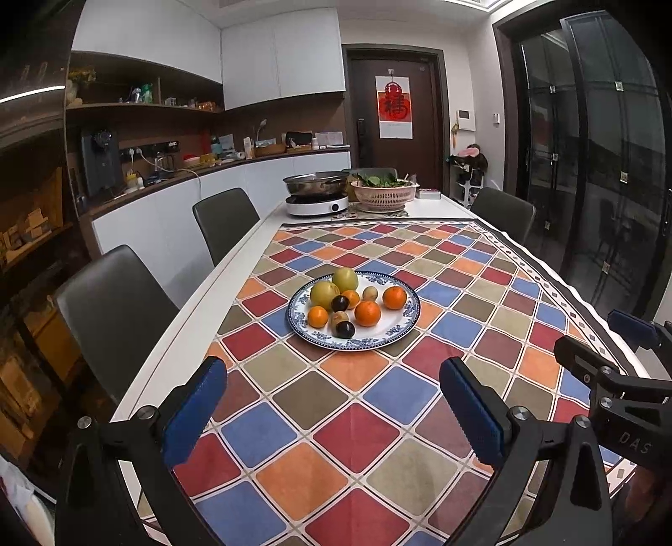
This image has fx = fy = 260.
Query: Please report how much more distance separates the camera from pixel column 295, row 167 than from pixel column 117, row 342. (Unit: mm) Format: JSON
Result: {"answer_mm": 1379}
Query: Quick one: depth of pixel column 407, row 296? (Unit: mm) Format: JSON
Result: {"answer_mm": 427}
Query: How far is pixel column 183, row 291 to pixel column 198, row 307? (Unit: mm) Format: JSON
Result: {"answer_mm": 821}
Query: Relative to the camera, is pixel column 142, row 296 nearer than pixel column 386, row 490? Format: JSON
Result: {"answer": false}
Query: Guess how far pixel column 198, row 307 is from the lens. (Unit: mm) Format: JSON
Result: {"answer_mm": 470}
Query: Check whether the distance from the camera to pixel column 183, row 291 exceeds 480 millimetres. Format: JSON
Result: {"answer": true}
